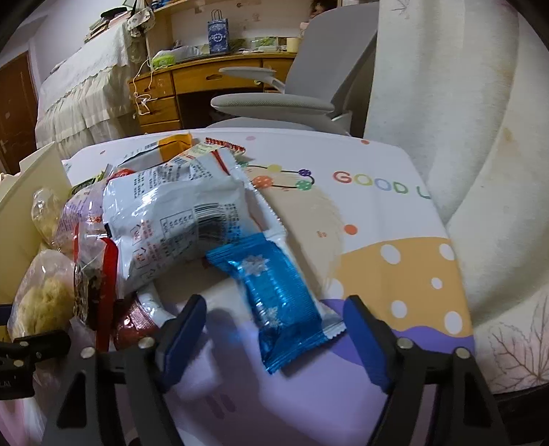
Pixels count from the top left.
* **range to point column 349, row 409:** 79 millimeters
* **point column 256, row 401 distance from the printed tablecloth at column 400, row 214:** 181 millimeters
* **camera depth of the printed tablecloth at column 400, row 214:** 176 millimeters
